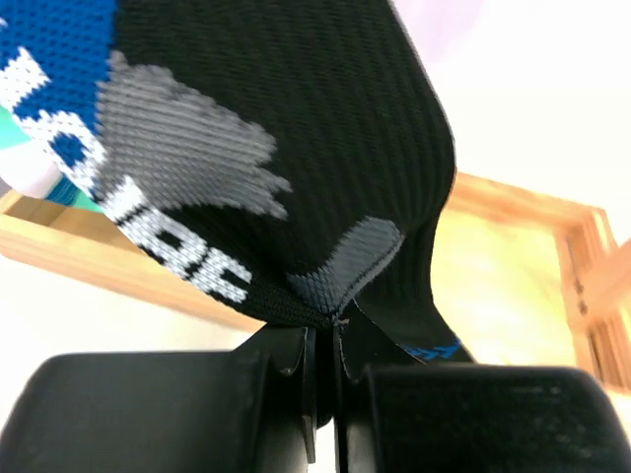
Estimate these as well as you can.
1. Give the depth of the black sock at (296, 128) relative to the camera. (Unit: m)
~0.077 meters
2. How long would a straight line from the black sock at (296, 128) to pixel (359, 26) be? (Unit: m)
~0.023 meters
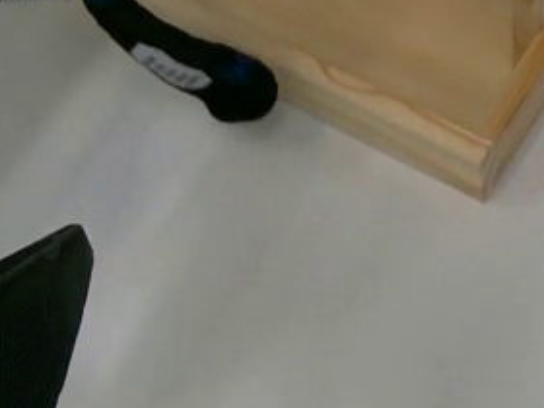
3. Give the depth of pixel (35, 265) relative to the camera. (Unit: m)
~0.127 meters
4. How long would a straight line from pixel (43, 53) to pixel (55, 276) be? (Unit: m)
~0.530 meters
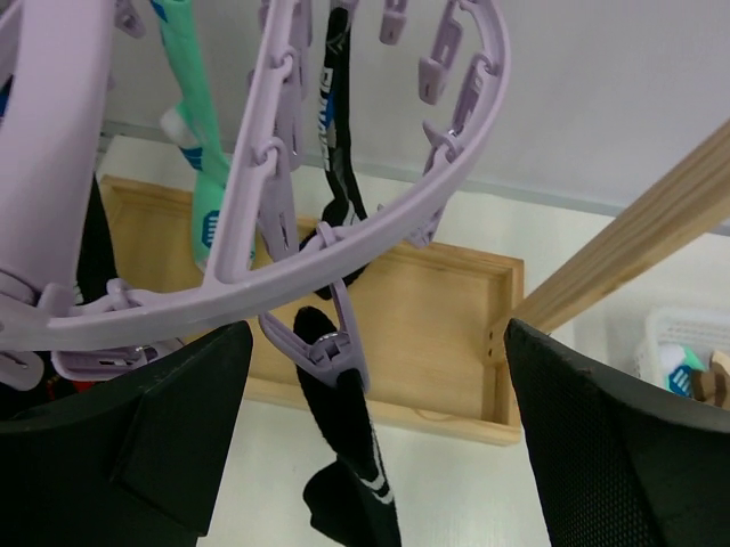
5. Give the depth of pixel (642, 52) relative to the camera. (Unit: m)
~0.503 meters
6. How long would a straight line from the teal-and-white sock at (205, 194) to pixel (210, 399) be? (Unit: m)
~0.483 meters
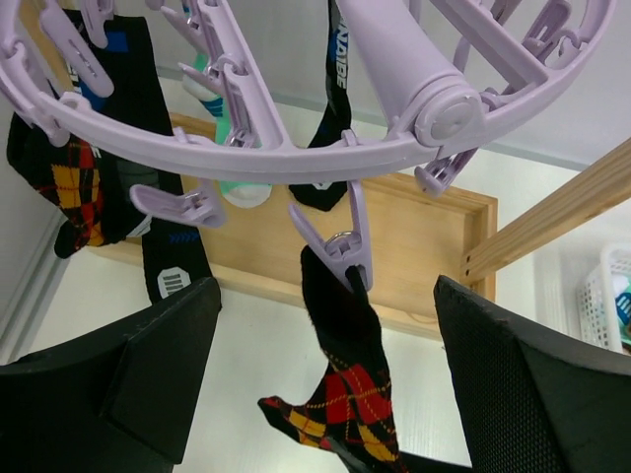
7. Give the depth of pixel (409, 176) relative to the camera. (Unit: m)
~0.614 meters
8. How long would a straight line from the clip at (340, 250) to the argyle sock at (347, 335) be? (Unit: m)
~0.059 meters
